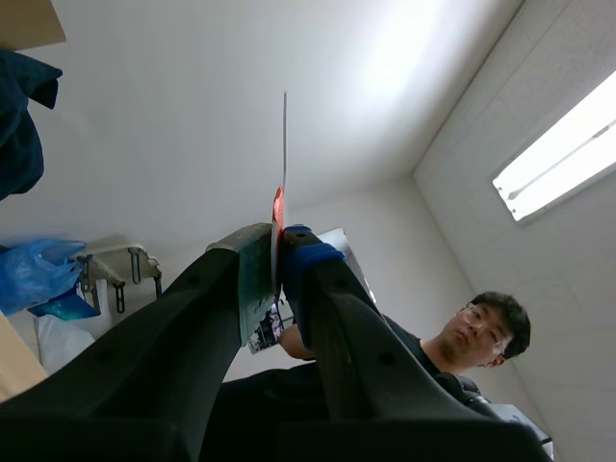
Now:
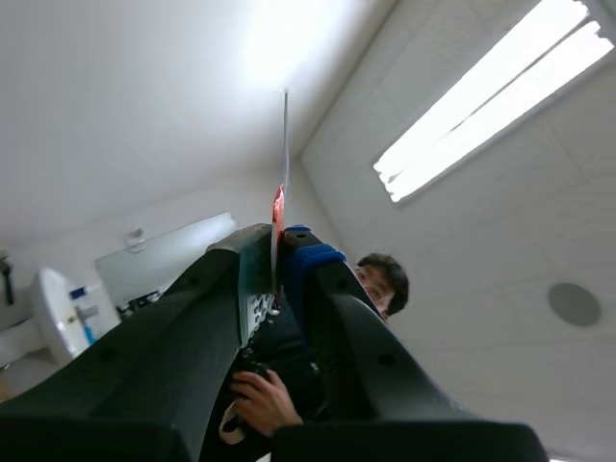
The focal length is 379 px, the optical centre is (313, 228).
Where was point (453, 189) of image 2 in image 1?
[589, 207]
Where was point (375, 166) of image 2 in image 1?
[495, 182]
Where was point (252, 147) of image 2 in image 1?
[365, 166]
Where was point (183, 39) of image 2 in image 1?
[301, 75]
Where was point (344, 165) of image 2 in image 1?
[459, 180]
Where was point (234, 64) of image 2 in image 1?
[347, 91]
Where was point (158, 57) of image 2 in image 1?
[280, 92]
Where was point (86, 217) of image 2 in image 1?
[218, 232]
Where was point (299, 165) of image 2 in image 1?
[412, 180]
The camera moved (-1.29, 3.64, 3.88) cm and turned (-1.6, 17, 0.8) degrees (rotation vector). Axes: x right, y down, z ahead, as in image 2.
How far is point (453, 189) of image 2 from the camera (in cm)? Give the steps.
Same point in image 1: (589, 207)
Lens distortion: small
Without the rotation = (589, 207) rotated by (1.6, -17, -0.8) degrees = (444, 198)
Parallax in x = 444 − 453 = -9 px, too small to triangulate
Estimated depth ≈ 165.5 cm
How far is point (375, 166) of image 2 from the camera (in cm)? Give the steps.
Same point in image 1: (495, 182)
Lens distortion: small
Without the rotation = (495, 182) rotated by (1.6, -17, -0.8) degrees = (370, 174)
Parallax in y = 174 − 166 = 8 px, too small to triangulate
Estimated depth ≈ 204.8 cm
